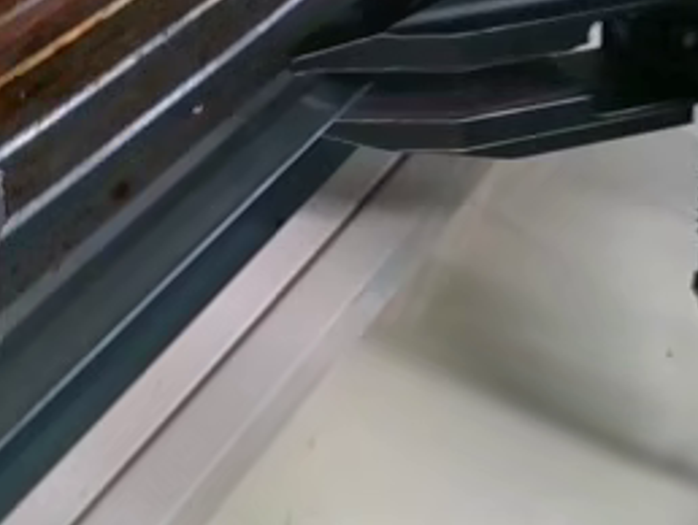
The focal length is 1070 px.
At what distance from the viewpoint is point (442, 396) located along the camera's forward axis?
265mm

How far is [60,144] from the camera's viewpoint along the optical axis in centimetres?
19.5

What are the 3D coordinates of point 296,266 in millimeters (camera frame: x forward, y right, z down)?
(246, -12, 1)

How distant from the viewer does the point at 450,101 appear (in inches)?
8.30

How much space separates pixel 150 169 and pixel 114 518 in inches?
2.59

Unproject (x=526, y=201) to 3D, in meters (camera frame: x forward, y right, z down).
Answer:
(0.311, 0.051, -0.018)

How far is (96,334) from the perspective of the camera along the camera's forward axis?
17.7 cm

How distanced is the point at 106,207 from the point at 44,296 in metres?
0.021

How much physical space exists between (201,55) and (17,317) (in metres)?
0.068

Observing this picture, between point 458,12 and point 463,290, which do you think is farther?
point 463,290

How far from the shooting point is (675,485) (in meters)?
0.265

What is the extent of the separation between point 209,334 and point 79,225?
0.052 m

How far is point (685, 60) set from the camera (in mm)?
198

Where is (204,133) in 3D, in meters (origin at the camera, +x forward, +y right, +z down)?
(0.200, -0.028, -0.025)

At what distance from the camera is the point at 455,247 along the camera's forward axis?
295mm

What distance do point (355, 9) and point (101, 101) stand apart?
55mm

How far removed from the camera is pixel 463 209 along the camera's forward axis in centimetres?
30.2

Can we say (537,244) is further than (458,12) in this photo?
Yes

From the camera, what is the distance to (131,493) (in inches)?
8.14

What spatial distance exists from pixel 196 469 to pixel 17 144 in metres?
0.073
